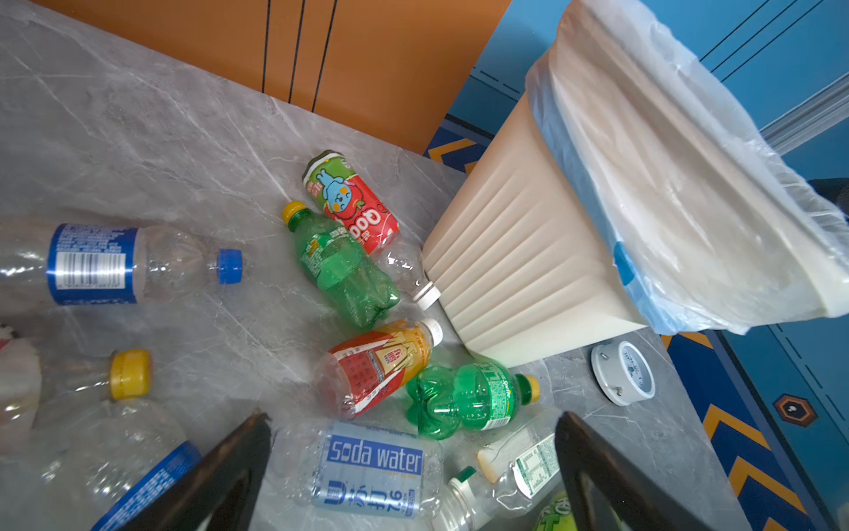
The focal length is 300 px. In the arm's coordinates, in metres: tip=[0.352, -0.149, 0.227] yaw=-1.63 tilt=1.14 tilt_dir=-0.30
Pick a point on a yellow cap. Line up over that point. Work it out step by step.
Yellow cap: pixel (131, 375)
Spot straight below the gripper: (306, 464)
Gap right in the image ~ -0.120 m
Gap up in the image ~ 0.045 m
Image right, in the arm's axes = (cos(yaw), sin(yaw)) = (cos(-1.63), sin(-1.63)) = (-0.059, -0.998)
Image up, in the arm's axes = (-sin(yaw), cos(yaw)) = (0.998, -0.059)
Move = gap right * image right + gap up * image up = -0.120 * (-0.059, -0.998) + 0.045 * (0.998, -0.059) = (0.052, 0.117) m
Target = tip + move = (0.352, -0.149) + (0.052, 0.117) = (0.404, -0.032) m
Distance to move = sqrt(0.052**2 + 0.117**2) = 0.128 m
Lined up before moving (within 0.02 m)? 0.128 >= 0.02, so no
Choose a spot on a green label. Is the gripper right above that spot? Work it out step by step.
Green label: pixel (502, 397)
Spot straight below the gripper: (306, 464)
Gap right in the image ~ 0.179 m
Gap up in the image ~ 0.055 m
Image right, in the arm's axes = (cos(yaw), sin(yaw)) = (cos(-1.63), sin(-1.63)) = (-0.059, -0.998)
Image up, in the arm's axes = (-sin(yaw), cos(yaw)) = (0.998, -0.059)
Move = gap right * image right + gap up * image up = 0.179 * (-0.059, -0.998) + 0.055 * (0.998, -0.059) = (0.044, -0.182) m
Target = tip + move = (0.352, -0.149) + (0.044, -0.182) = (0.396, -0.331) m
Distance to move = sqrt(0.044**2 + (-0.182)**2) = 0.187 m
Lined up (within 0.02 m)? 0.187 >= 0.02, so no
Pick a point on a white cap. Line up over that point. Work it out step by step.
White cap: pixel (429, 321)
Spot straight below the gripper: (306, 464)
Gap right in the image ~ 0.109 m
Gap up in the image ~ 0.126 m
Image right, in the arm's axes = (cos(yaw), sin(yaw)) = (cos(-1.63), sin(-1.63)) = (-0.059, -0.998)
Image up, in the arm's axes = (-sin(yaw), cos(yaw)) = (0.998, -0.059)
Move = gap right * image right + gap up * image up = 0.109 * (-0.059, -0.998) + 0.126 * (0.998, -0.059) = (0.119, -0.116) m
Target = tip + move = (0.352, -0.149) + (0.119, -0.116) = (0.471, -0.265) m
Distance to move = sqrt(0.119**2 + (-0.116)**2) = 0.166 m
Lined up before moving (within 0.02 m)? 0.166 >= 0.02, so no
